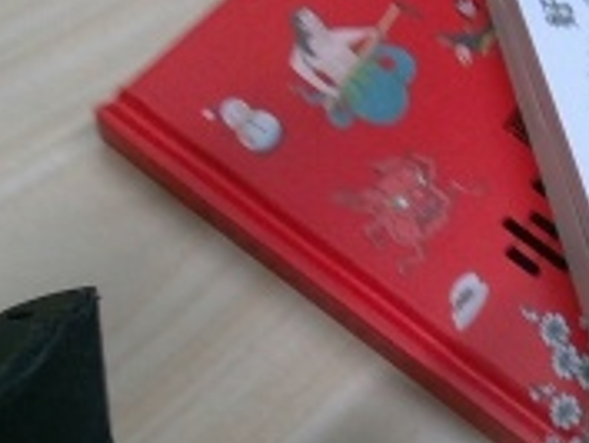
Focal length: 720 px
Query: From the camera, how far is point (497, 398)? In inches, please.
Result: 5.6
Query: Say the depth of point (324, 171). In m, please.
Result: 0.156
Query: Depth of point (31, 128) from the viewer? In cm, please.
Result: 16.1
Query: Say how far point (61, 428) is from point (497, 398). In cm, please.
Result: 9.2
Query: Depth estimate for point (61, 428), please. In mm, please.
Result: 81
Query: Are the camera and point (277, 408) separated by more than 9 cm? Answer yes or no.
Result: yes
